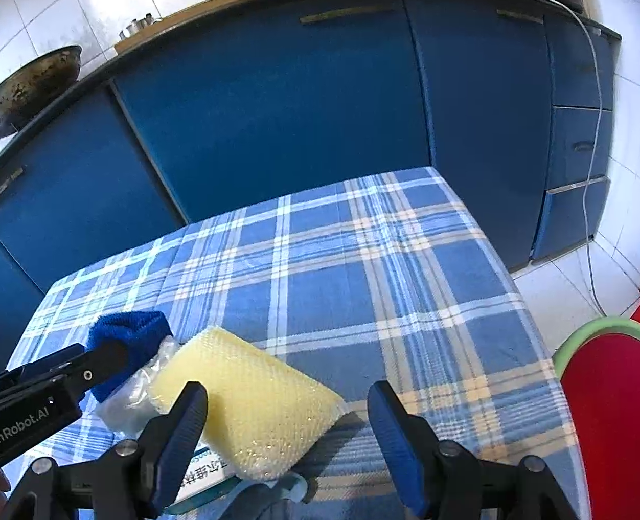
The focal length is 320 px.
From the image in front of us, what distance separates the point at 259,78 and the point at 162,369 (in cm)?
41.8

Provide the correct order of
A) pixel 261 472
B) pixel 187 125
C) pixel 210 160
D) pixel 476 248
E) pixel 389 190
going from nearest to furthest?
pixel 261 472 → pixel 476 248 → pixel 389 190 → pixel 187 125 → pixel 210 160

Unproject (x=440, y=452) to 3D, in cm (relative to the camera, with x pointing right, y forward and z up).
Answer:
(3.5, 6.9, -5.0)

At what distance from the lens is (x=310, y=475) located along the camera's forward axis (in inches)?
4.74

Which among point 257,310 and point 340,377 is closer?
point 340,377

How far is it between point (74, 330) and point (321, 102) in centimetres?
45.6

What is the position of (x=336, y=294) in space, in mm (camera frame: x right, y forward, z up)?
(11, 202, -22)

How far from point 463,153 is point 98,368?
65.3cm

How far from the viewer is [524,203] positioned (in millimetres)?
679

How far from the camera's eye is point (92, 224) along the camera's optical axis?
447 millimetres

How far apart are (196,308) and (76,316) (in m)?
0.18

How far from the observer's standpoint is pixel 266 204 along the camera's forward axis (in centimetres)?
31.6

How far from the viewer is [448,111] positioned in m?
0.50

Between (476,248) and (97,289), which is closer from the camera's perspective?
(476,248)

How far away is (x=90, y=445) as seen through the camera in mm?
146

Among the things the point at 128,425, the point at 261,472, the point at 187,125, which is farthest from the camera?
the point at 187,125

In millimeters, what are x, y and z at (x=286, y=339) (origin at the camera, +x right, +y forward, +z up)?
(-20, 184, -48)

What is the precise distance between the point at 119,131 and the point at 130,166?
0.210 feet

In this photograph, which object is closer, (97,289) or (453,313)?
(453,313)

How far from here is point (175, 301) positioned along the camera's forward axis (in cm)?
23.8

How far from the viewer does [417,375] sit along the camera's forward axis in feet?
0.48

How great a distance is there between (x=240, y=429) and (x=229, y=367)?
3.2 cm

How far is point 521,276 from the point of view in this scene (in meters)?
0.84
